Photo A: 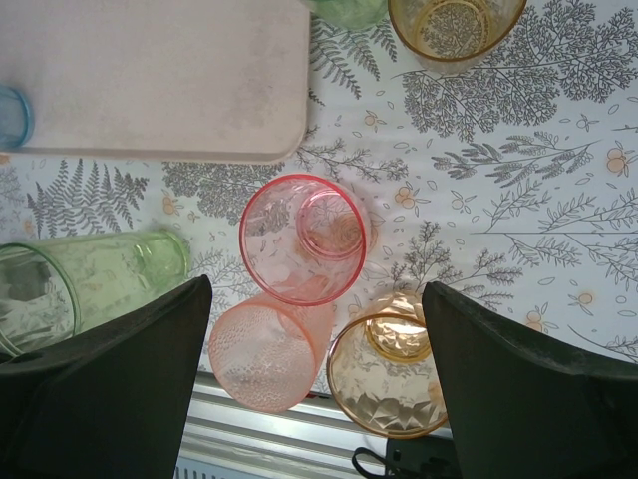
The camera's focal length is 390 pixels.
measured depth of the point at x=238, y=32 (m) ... 0.321
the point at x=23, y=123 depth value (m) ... 0.383
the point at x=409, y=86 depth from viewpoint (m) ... 0.296
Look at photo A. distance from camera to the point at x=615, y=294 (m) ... 0.282
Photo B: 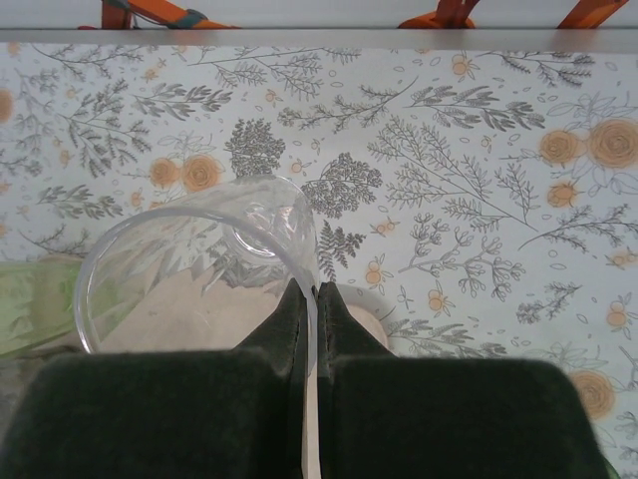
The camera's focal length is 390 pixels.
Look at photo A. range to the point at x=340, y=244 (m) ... 0.331
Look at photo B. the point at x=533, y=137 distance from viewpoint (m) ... 0.321
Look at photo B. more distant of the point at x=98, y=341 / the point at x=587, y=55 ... point at x=587, y=55
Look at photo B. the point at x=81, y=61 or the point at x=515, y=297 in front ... point at x=515, y=297
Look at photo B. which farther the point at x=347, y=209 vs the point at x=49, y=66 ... point at x=49, y=66
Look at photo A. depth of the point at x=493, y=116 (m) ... 0.284
